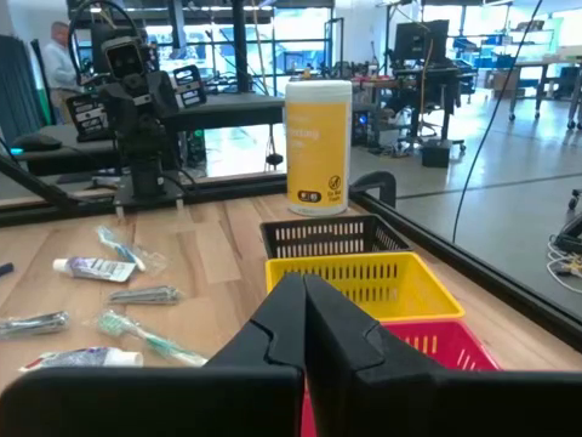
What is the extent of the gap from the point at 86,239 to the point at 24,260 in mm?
88

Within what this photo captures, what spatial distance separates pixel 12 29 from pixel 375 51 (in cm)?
407.7

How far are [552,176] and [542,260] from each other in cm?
179.3

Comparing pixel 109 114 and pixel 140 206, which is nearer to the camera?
pixel 109 114

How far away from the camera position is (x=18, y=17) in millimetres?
4154

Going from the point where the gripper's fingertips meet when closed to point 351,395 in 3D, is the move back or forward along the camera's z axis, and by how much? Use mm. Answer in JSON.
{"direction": "back", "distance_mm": 48}

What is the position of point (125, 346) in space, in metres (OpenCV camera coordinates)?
(-0.154, 0.119, 0.356)

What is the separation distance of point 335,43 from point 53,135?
4059 millimetres

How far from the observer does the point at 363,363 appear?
0.061 meters

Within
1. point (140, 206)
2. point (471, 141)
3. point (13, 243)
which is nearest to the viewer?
point (13, 243)

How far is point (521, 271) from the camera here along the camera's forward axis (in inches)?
85.45

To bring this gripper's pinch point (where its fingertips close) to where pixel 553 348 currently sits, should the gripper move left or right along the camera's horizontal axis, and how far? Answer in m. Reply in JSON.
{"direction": "right", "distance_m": 0.226}

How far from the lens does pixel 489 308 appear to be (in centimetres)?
41.1

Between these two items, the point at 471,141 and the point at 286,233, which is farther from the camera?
the point at 471,141

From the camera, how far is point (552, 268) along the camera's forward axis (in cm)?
218.7

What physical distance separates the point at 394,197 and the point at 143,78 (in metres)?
0.482

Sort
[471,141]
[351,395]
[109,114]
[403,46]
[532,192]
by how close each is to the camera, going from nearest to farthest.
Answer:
[351,395] → [109,114] → [532,192] → [403,46] → [471,141]

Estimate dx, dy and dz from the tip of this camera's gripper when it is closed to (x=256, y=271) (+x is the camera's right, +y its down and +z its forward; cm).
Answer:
(-4.8, 4.7, 37.9)

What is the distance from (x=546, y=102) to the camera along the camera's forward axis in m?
5.381

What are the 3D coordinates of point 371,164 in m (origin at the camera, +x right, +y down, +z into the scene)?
(0.872, -0.586, 4.334)

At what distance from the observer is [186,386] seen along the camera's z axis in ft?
0.110

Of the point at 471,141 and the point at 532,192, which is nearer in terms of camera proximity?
the point at 532,192

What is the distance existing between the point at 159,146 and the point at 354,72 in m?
4.287

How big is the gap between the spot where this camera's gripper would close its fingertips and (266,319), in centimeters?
3.5

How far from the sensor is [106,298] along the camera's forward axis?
0.433 m

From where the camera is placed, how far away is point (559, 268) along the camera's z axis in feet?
7.142

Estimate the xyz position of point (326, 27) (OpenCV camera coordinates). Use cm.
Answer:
(39.6, -213.2, 441.0)
